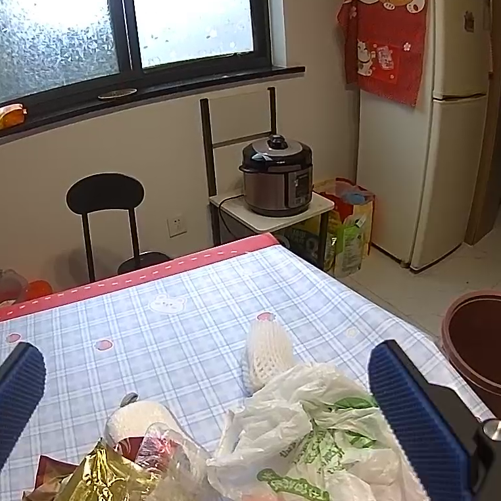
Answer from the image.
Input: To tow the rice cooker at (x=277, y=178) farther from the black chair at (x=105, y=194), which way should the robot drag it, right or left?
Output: right
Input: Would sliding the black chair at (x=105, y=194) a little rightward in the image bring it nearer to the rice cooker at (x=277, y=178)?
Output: yes
